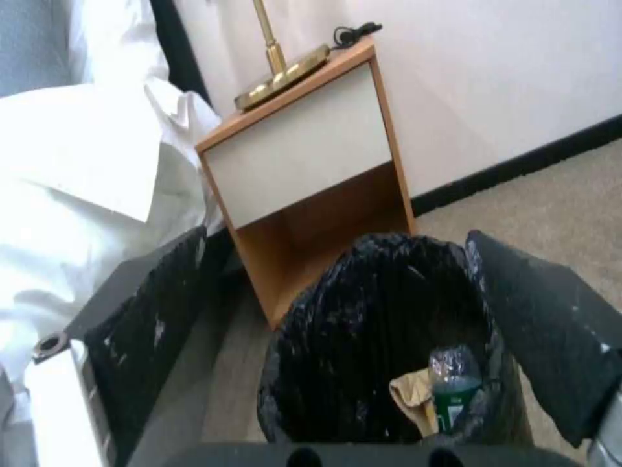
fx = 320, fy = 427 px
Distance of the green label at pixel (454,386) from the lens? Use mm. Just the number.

355

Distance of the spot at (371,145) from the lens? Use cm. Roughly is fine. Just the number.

59

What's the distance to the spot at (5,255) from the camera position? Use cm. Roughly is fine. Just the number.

32

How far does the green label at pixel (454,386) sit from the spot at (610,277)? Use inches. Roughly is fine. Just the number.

17

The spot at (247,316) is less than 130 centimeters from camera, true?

Yes

